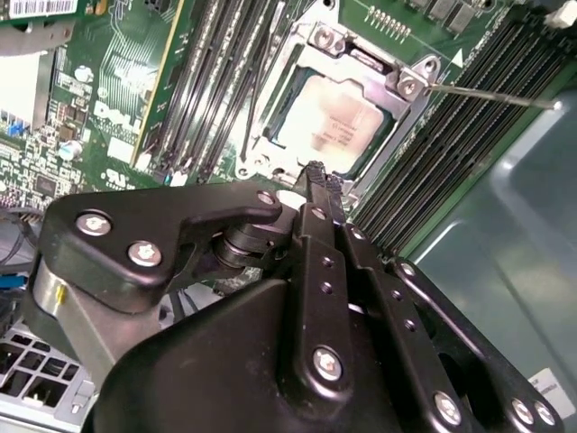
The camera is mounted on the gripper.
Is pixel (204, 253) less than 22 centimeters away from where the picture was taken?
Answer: Yep.
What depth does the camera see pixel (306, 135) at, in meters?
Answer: 0.182 meters.
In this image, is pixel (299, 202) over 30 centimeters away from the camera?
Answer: Nope.
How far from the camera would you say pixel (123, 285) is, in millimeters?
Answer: 65 millimeters.
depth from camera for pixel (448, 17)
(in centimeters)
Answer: 15.3 centimeters.
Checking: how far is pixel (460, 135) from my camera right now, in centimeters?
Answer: 18.5 centimeters.
